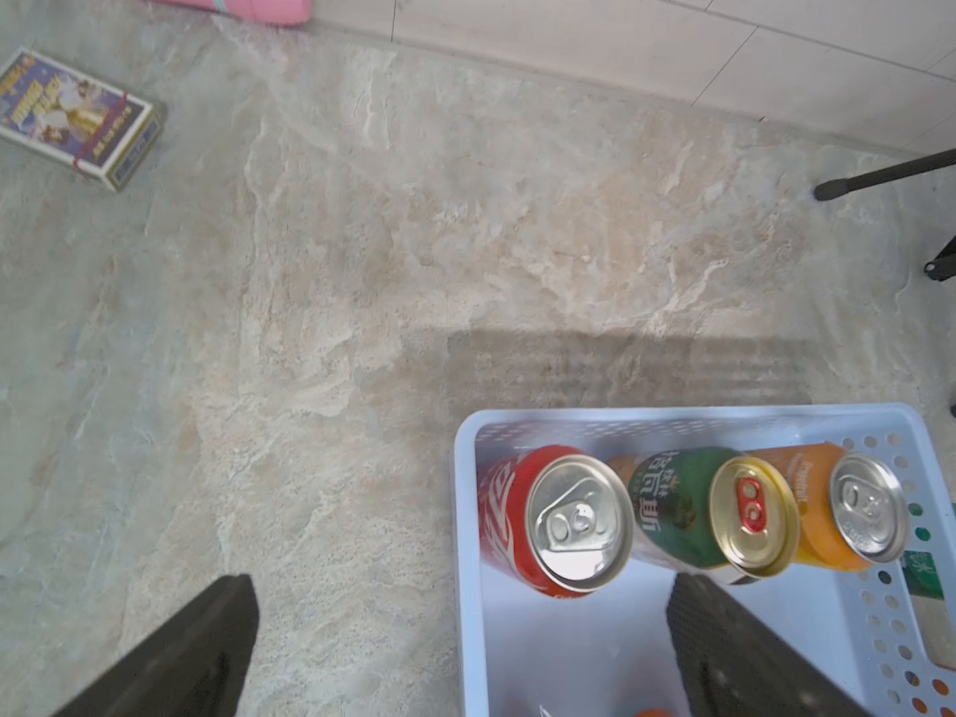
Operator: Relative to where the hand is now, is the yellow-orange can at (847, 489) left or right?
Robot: right
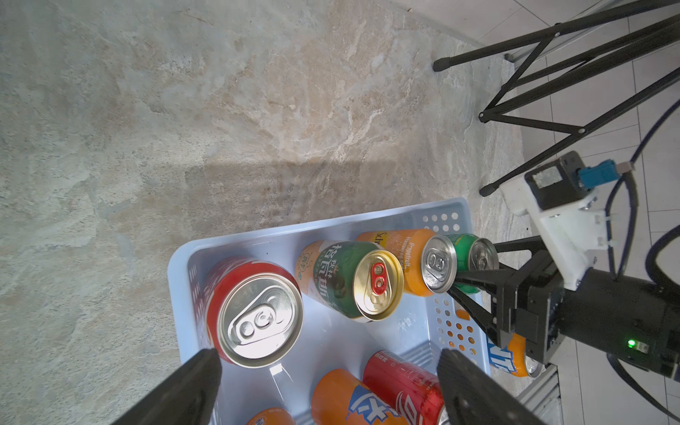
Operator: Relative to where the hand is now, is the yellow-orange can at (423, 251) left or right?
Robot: right
